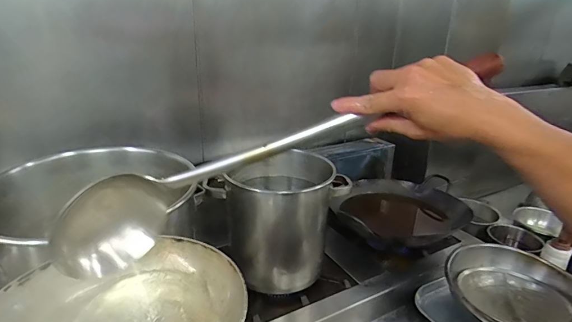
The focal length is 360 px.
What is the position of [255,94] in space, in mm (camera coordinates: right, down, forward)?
(-95, -205, 1130)

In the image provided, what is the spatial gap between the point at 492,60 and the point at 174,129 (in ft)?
2.748

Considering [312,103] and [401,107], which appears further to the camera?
[312,103]

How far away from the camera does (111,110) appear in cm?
94.4

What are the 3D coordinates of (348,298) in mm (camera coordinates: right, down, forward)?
(153, 334, 881)

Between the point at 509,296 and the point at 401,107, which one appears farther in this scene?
the point at 509,296

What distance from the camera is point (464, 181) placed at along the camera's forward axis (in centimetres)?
145.6

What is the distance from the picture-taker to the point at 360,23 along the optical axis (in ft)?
4.452

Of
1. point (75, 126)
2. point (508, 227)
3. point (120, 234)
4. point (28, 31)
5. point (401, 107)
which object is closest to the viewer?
point (401, 107)

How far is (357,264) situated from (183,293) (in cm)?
68.2

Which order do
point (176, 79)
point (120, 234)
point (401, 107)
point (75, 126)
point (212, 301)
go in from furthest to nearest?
1. point (176, 79)
2. point (75, 126)
3. point (212, 301)
4. point (120, 234)
5. point (401, 107)

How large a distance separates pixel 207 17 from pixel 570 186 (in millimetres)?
888

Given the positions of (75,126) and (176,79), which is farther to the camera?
(176,79)

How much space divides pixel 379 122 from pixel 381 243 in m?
0.626

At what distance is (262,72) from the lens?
1.118 metres

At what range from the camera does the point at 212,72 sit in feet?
3.397

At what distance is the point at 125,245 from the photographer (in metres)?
0.424

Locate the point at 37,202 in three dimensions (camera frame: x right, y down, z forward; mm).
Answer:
(-449, 74, 650)

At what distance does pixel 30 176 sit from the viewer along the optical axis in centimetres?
63.7

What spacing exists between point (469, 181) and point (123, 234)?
1378 millimetres

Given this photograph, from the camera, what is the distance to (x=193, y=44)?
3.208ft

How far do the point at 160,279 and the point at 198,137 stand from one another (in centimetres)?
64.5

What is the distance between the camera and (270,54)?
111.2cm
